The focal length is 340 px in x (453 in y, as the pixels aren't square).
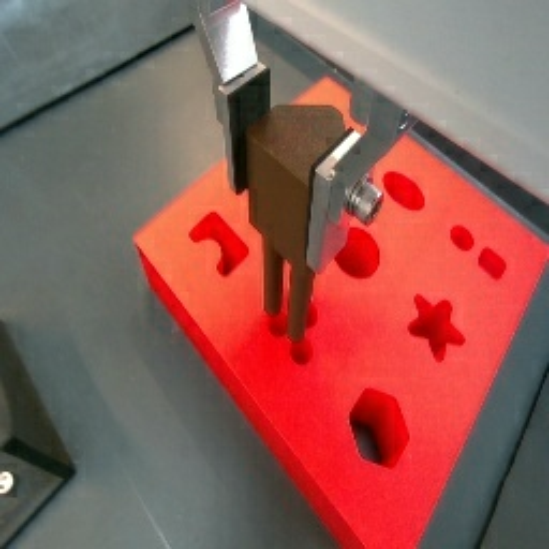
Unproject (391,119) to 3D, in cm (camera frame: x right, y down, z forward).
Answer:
(3.6, -3.4, 9.7)

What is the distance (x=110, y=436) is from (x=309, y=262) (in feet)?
0.601

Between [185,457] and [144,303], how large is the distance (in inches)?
4.03

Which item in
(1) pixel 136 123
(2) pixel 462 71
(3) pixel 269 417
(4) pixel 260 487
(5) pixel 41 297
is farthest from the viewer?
(1) pixel 136 123

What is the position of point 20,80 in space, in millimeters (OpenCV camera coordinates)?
(-267, -157, 358)

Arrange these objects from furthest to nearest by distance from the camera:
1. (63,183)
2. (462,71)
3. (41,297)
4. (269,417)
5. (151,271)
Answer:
1. (63,183)
2. (41,297)
3. (151,271)
4. (269,417)
5. (462,71)

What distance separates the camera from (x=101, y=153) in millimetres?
350

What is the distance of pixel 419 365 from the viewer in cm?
21.6

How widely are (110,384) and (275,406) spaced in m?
0.133

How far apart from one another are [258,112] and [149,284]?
185 millimetres

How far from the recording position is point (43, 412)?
0.233 m

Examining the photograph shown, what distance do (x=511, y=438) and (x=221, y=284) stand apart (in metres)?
0.231

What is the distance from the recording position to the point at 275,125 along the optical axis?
0.142 metres

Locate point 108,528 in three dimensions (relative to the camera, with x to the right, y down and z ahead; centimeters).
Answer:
(-10.3, 12.2, 21.2)

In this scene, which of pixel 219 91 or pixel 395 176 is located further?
pixel 395 176

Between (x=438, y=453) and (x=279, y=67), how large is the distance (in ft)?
1.222

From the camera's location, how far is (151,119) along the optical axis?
0.376 m

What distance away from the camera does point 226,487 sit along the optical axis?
0.226 metres

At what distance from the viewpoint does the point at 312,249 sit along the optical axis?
13.7cm

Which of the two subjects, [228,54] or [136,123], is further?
[136,123]

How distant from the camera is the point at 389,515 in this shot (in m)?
0.179

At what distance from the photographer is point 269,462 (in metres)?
0.234

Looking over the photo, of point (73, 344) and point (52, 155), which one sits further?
point (52, 155)
